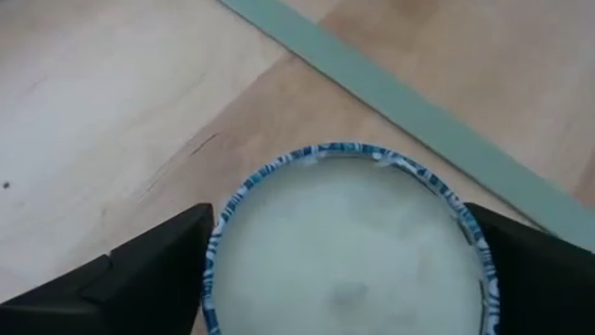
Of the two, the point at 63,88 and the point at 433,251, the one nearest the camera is the point at 433,251.
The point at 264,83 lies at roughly 6.3 in from the camera.
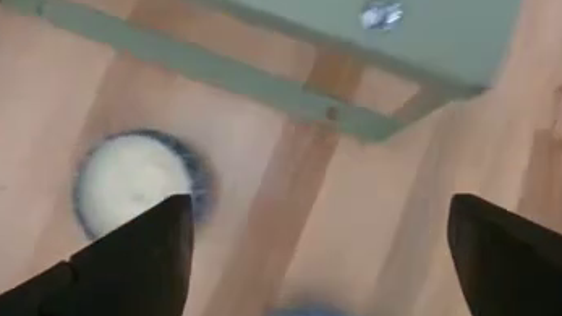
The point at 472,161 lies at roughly 12.2 in from the camera.
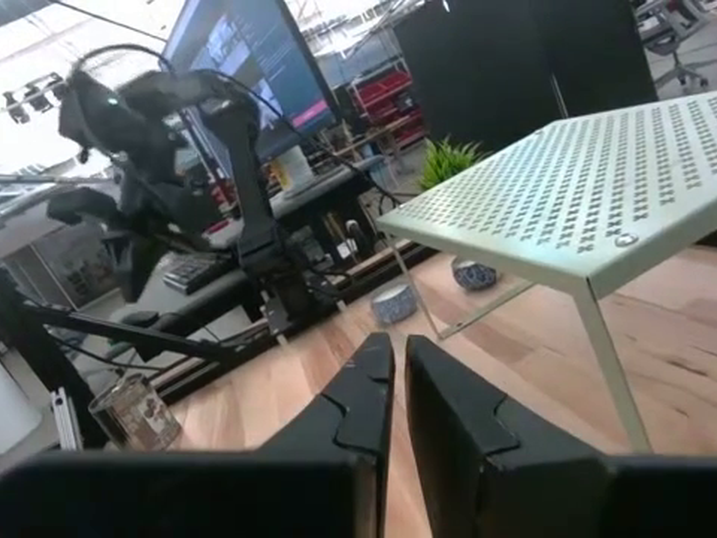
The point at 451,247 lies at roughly 13.1 in from the camera.
